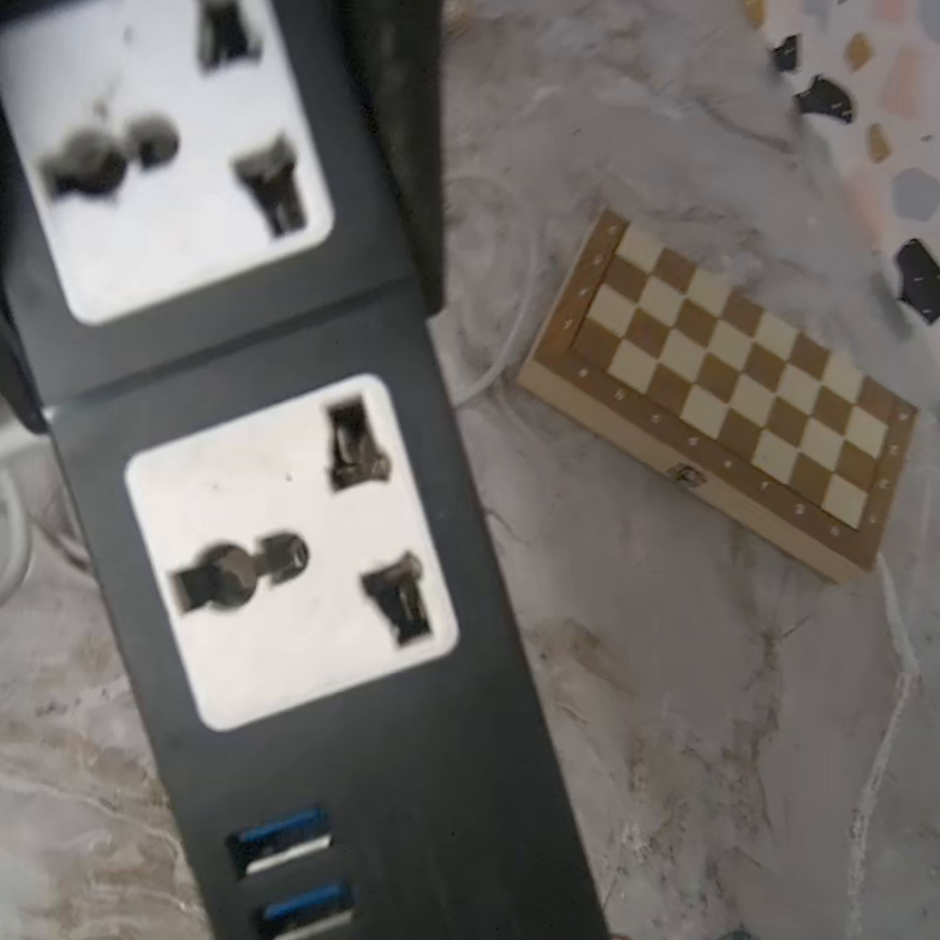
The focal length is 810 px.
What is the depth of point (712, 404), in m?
0.494
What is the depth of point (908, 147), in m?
0.578
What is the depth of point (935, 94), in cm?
55.2
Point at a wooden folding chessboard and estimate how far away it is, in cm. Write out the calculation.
Position in the image: (719, 398)
Edges: (562, 293), (894, 502)
Apparent size = sqrt((894 - 562)**2 + (502 - 293)**2) = 392 px
Real size ~ 24.1 cm
Distance from the camera = focal length * real size / apparent size = 810 * 24.1 / 392 = 49.8 cm
